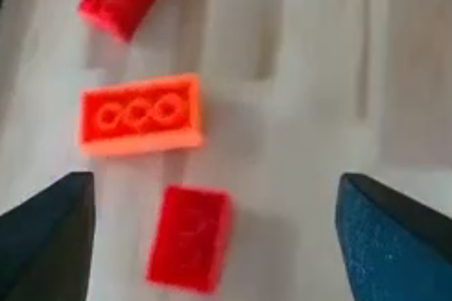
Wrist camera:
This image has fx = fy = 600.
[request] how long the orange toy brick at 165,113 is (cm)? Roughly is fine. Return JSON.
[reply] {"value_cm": 7}
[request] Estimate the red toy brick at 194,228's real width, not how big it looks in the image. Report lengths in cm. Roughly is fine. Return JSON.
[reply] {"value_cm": 3}
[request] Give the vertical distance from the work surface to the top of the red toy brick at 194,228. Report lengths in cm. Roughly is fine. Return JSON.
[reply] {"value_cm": 2}
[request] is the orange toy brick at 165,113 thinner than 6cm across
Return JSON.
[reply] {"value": true}
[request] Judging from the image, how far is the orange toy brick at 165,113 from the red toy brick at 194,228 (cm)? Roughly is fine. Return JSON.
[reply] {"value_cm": 6}
